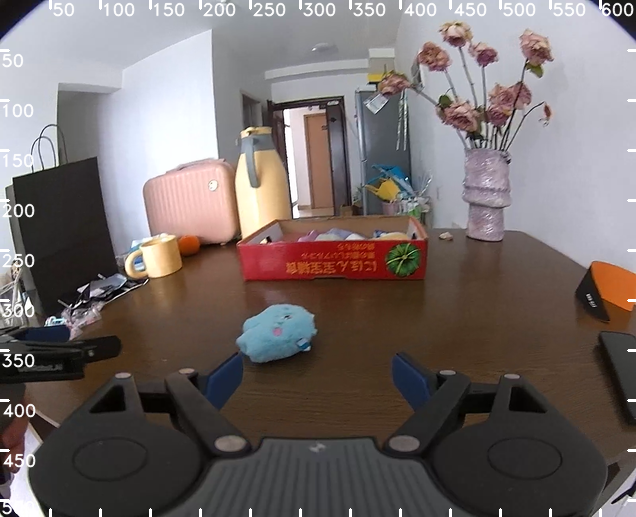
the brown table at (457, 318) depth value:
35.5 centimetres
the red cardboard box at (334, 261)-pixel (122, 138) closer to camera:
the red cardboard box at (334, 261)
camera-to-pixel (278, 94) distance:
421.2 centimetres
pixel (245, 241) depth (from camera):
53.8 centimetres
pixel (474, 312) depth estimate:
36.4 centimetres
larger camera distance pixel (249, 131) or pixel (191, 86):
pixel (191, 86)
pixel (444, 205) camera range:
179.7 centimetres
